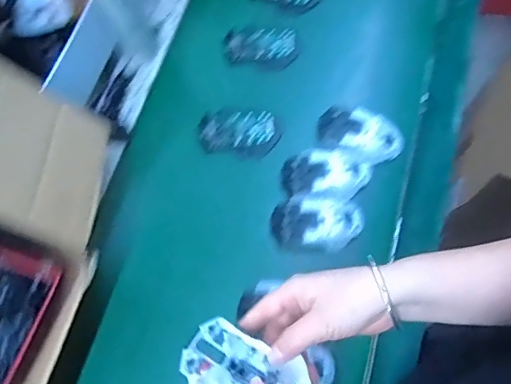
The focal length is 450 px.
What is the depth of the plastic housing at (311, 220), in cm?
59.4
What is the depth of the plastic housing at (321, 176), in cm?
61.1
